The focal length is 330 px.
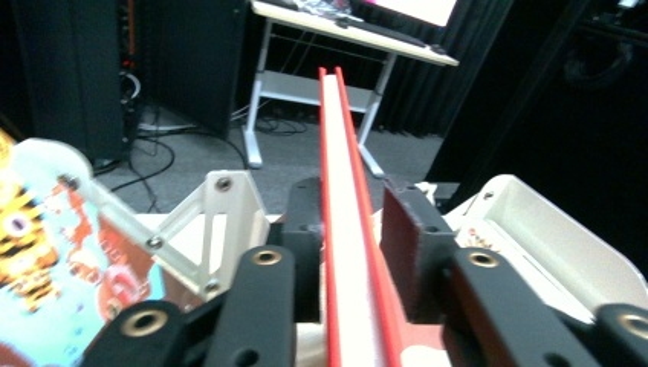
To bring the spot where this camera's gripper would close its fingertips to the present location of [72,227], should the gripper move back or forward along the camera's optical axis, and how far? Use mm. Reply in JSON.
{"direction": "forward", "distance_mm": 25}

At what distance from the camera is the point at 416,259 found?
7.7 centimetres

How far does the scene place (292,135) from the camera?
7.046ft

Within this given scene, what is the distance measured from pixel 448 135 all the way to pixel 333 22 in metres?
0.758

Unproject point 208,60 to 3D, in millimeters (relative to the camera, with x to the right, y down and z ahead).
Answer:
(-543, -580, 1555)

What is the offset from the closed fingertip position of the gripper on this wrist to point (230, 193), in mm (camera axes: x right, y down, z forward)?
(-67, -2, 89)

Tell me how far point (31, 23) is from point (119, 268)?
1.287 meters

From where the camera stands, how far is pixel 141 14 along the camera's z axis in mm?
1661

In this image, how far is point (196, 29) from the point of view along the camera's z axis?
1.538 m

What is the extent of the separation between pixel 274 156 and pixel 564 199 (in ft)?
4.547

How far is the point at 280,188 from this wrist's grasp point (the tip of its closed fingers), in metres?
1.529

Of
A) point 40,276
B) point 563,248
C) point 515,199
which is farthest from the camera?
point 515,199

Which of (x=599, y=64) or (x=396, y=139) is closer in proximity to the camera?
(x=599, y=64)

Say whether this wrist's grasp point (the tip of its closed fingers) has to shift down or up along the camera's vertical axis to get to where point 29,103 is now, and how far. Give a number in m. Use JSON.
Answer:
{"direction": "up", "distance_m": 0.284}

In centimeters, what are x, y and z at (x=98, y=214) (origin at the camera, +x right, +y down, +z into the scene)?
(-11.1, 1.5, 16.3)

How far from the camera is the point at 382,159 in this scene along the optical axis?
218.8cm

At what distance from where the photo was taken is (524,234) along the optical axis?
0.269 m

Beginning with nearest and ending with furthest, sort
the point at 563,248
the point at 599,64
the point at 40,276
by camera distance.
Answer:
the point at 40,276, the point at 563,248, the point at 599,64

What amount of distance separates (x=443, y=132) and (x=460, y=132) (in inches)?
50.97

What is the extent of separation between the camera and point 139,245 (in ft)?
0.614

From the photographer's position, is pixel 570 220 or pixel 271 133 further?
pixel 271 133

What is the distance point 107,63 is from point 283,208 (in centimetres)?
86.4

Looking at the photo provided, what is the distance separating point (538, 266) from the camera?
254mm

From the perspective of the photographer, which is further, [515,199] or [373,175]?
[373,175]

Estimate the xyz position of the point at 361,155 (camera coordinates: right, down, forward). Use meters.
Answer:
(0.237, -0.181, 2.112)

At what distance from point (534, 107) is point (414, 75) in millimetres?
1009

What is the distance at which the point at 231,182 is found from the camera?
0.661ft
